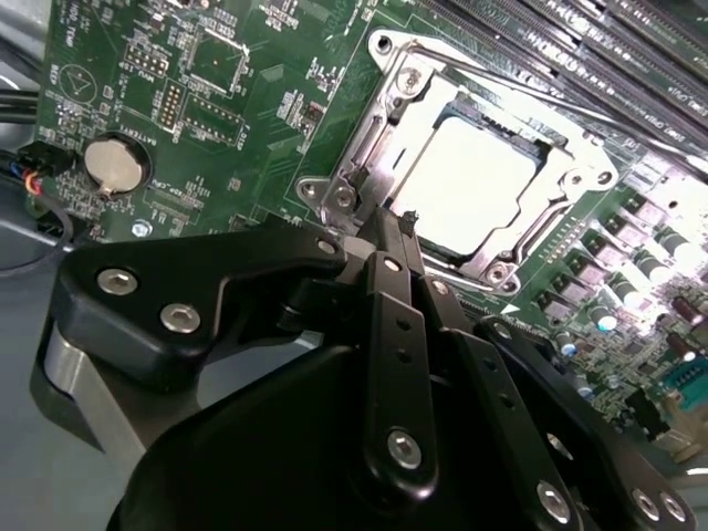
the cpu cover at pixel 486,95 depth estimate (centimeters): 14.4
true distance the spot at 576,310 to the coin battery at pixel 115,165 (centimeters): 19.6
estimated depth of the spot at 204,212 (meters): 0.171
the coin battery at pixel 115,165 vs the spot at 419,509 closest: spot at 419,509
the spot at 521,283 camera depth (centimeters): 18.7
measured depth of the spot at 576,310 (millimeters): 194
